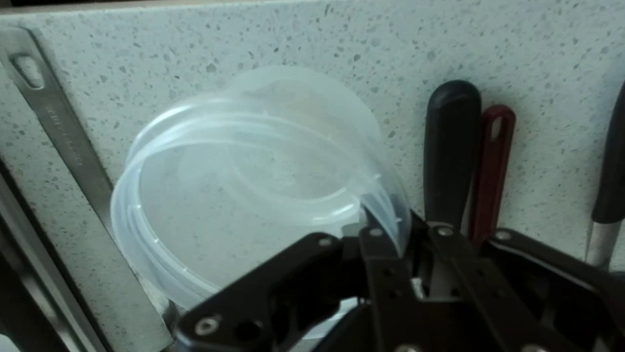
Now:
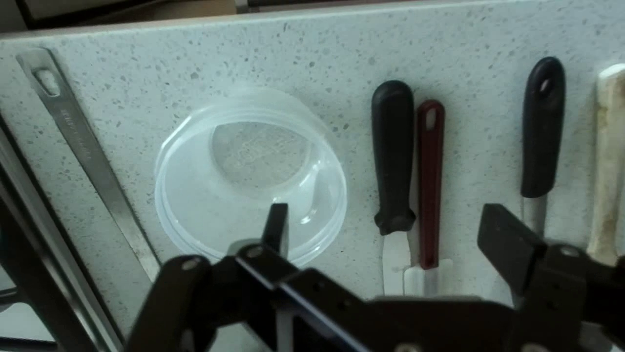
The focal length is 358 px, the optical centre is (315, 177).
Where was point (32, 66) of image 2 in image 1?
[10, 51]
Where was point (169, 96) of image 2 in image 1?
[179, 93]
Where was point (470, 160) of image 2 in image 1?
[536, 177]
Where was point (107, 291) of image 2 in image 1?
[101, 313]
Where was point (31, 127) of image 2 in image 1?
[10, 126]
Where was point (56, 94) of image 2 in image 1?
[40, 86]
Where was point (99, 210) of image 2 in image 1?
[93, 225]
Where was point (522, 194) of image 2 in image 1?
[592, 219]
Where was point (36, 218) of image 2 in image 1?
[17, 233]
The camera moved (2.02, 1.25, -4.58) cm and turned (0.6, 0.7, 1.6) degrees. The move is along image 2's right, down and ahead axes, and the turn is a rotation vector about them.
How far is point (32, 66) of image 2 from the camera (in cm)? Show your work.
In image 1: (10, 51)
Lens distortion: small
With the camera's turn undone = (10, 51) rotated by (-0.6, -0.7, -1.6) degrees = (0, 63)
Parallax in x = 0 - 32 = -32 px
Pixels from centre = 0 - 315 = -315 px
Depth = (focal length * move right - pixels from centre * move ahead) / parallax = (358 * 2.02 - (-315) * (-4.58)) / (-32) = (723.16 - 1442.7) / (-32) = -719.54 / (-32) = 22.5 cm
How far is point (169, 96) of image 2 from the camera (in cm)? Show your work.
In image 1: (179, 93)
Lens distortion: small
With the camera's turn undone = (179, 93) rotated by (-0.6, -0.7, -1.6) degrees = (172, 100)
Parallax in y = 100 - 96 = 4 px, too small to triangulate
Depth ~ 24.1 cm
